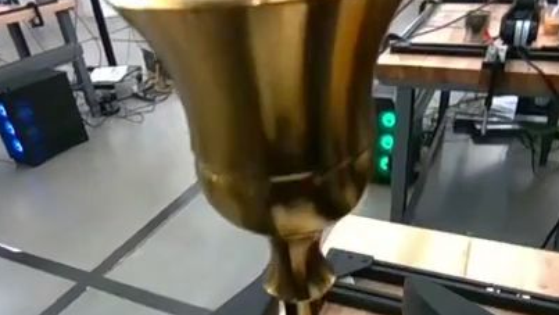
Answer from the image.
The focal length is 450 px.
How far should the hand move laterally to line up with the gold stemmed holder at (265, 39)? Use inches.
0.6 in left
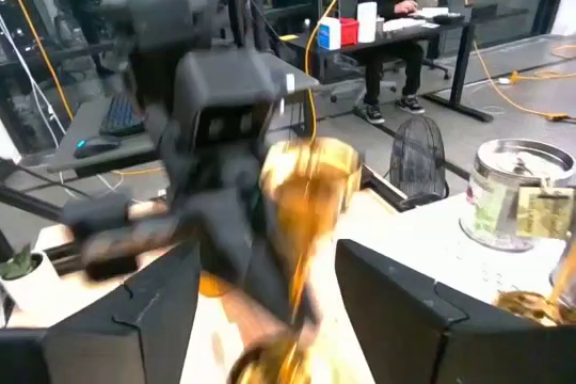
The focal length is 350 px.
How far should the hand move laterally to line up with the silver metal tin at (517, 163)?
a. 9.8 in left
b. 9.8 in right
b.
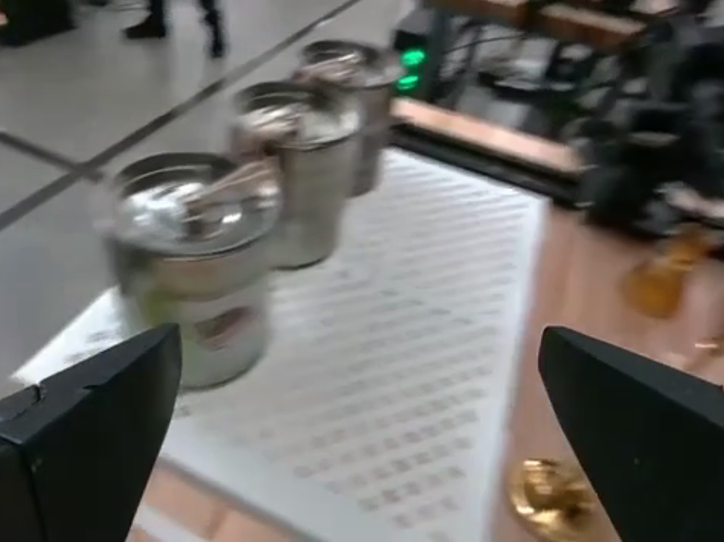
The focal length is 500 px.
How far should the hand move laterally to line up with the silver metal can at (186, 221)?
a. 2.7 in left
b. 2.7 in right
a.
